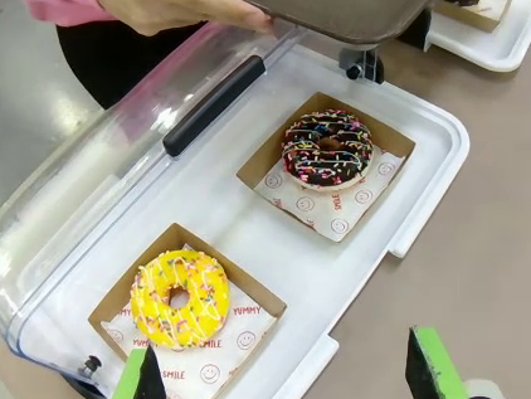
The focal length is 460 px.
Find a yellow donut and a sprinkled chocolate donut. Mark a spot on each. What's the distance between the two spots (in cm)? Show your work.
Yellow donut: pixel (188, 326), depth: about 38.8 cm
Sprinkled chocolate donut: pixel (327, 150), depth: about 45.3 cm
Difference across the image: about 20.8 cm
Depth difference = 45.3 - 38.8 = 6.5 cm
Total distance = sqrt(difference across the image^2 + depth difference^2) = sqrt(20.8^2 + 6.5^2) = 21.8 cm
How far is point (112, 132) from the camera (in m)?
0.295
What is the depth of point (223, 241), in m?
0.452
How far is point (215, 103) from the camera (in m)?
0.296
